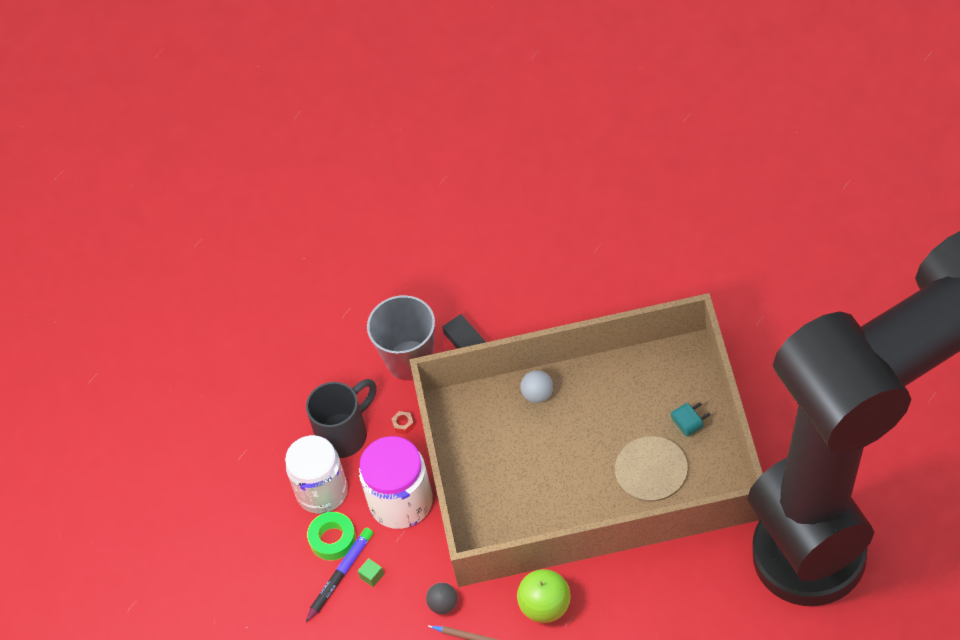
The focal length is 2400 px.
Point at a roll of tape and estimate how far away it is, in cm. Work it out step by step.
Pixel: (325, 525)
Opposite edges: (324, 513), (339, 558)
Size in the image = √((339 - 324)² + (558 - 513)²) = 47 px
Real size ≈ 6.4 cm
Depth = focal length × real size / size in the image = 2400 × 6.4 / 47 = 326.8 cm
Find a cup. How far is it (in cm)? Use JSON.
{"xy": [402, 333], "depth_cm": 320.5}
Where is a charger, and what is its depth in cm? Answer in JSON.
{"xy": [688, 419], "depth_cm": 308.4}
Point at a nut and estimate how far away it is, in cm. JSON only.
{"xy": [401, 417], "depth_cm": 315.1}
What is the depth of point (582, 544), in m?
2.986
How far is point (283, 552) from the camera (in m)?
3.071
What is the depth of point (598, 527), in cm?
295.8
